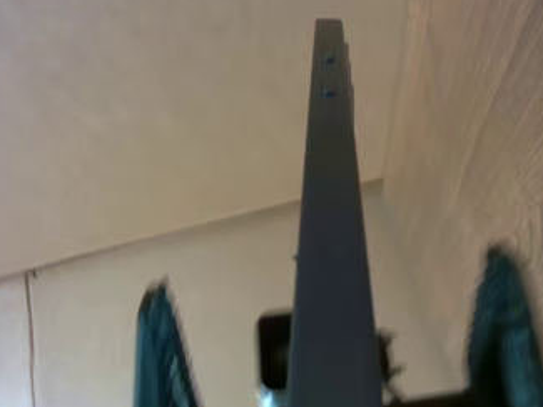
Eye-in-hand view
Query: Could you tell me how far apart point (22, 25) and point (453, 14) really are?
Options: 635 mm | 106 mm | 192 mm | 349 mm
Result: 349 mm
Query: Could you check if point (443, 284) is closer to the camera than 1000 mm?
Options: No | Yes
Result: Yes
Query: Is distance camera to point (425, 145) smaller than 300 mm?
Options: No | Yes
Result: No
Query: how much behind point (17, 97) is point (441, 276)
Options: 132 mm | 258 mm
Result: 132 mm
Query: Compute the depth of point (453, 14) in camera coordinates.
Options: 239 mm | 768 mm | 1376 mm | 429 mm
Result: 429 mm
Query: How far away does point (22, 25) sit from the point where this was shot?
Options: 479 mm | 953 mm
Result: 479 mm
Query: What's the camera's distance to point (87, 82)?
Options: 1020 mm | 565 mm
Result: 565 mm
